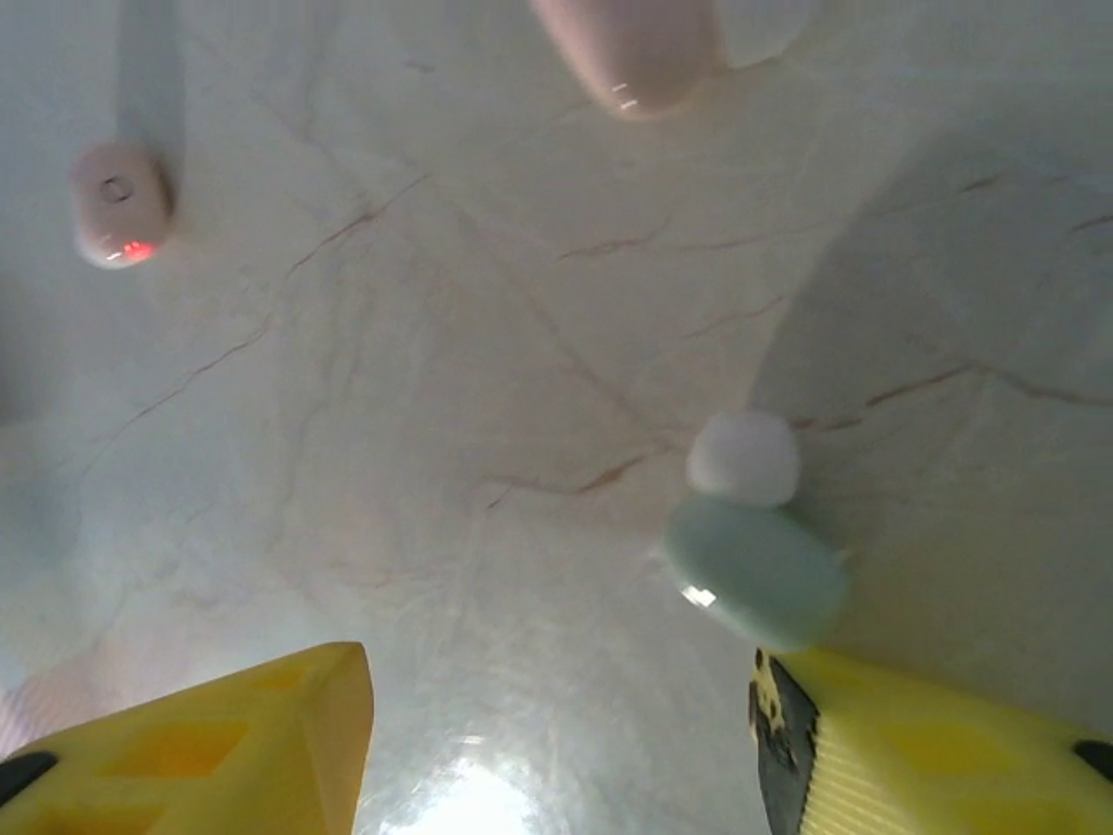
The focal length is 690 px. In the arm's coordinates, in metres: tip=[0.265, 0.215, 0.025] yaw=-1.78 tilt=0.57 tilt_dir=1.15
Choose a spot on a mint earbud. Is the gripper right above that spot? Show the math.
Mint earbud: at (757, 571)
Spot straight below the gripper: (612, 618)
Gap right in the picture ~ 0.025 m
Gap up in the picture ~ 0.023 m
Picture right, in the arm's axes = (cos(yaw), sin(yaw)) = (cos(-1.78), sin(-1.78)) = (-0.208, -0.978)
Picture up, in the arm's axes = (-sin(yaw), cos(yaw)) = (0.978, -0.208)
Move = gap right * picture right + gap up * picture up = 0.025 * (-0.208, -0.978) + 0.023 * (0.978, -0.208) = (0.017, -0.029) m
New position = tip + move = (0.265, 0.215) + (0.017, -0.029) = (0.282, 0.186) m
Length of the move = sqrt(0.017**2 + (-0.029)**2) = 0.034 m
Lined up (within 0.02 m)? 0.034 >= 0.02, so no
